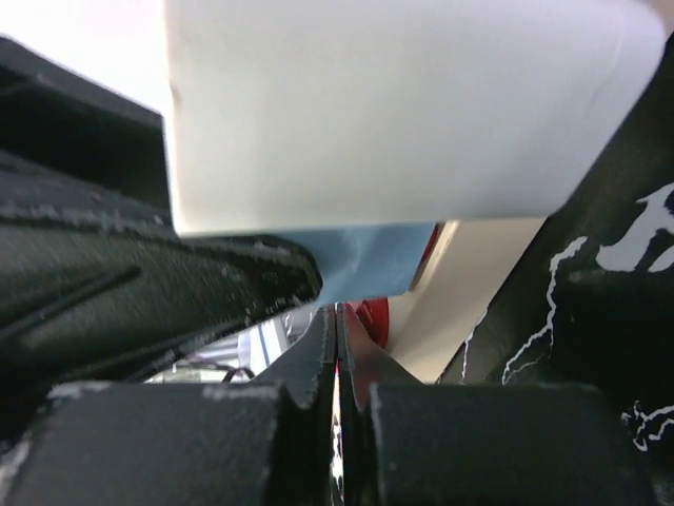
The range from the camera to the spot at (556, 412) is 3.3 cm.
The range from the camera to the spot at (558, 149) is 6.1 cm.
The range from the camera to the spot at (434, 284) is 11.0 cm.
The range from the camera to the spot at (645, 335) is 8.6 cm.
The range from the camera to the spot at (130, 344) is 8.4 cm.
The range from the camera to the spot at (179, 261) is 7.4 cm.
